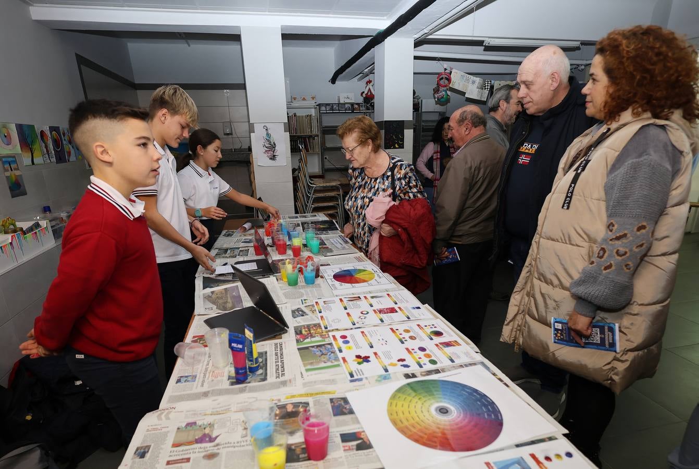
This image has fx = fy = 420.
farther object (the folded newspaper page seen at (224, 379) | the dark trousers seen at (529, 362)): The dark trousers.
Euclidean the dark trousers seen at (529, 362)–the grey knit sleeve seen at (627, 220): 95.3 centimeters.
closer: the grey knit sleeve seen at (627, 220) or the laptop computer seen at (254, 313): The grey knit sleeve.
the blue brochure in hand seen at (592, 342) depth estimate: 117.2 centimeters.
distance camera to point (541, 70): 146.1 centimeters.
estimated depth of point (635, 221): 104.1 centimeters.
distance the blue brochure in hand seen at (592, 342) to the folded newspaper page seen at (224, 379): 100.0 centimeters.
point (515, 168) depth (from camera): 165.5 centimeters.
